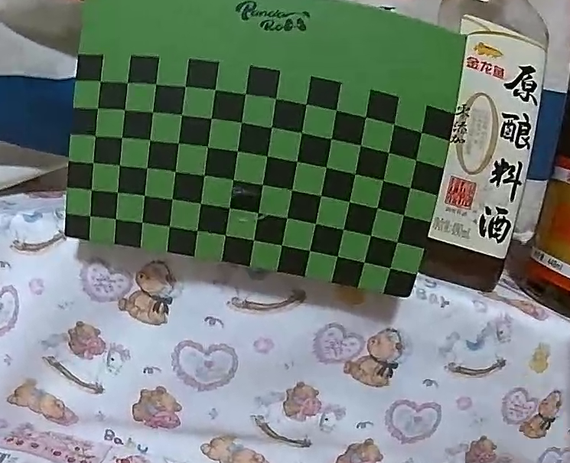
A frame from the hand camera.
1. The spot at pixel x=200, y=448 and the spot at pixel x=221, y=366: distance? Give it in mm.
approx. 64 mm
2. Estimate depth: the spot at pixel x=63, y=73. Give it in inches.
approx. 10.7 in
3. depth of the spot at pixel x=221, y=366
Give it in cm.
approx. 25.1 cm
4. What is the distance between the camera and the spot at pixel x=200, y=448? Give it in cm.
approx. 26.7 cm
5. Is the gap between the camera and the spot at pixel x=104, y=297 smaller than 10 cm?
no
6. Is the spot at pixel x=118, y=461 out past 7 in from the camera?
yes
